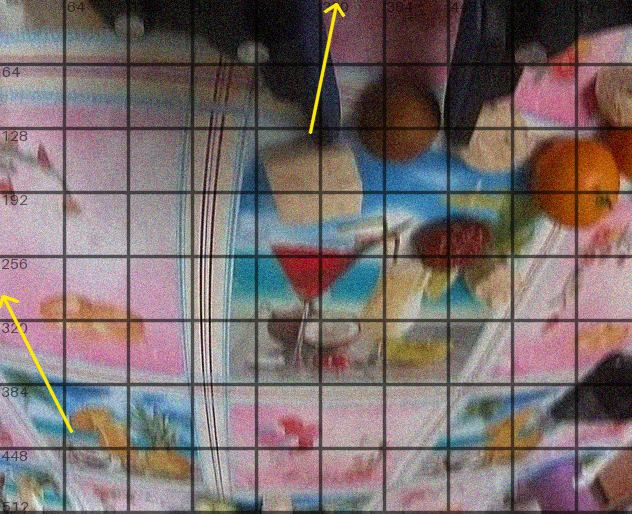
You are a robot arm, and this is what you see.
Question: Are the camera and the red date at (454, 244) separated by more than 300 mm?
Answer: No

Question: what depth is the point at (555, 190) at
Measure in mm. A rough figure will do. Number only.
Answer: 128

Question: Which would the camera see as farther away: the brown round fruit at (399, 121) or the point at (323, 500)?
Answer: point at (323, 500)

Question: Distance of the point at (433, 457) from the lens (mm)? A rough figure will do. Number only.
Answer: 292

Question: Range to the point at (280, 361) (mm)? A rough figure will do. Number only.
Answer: 197

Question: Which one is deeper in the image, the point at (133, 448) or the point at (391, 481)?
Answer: point at (391, 481)

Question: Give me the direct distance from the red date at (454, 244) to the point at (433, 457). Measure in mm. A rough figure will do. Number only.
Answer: 219

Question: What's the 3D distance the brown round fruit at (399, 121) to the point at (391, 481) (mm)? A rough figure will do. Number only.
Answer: 305

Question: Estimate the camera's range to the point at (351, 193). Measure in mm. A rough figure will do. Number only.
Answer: 124

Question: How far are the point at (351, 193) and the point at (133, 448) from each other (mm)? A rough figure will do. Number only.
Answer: 237

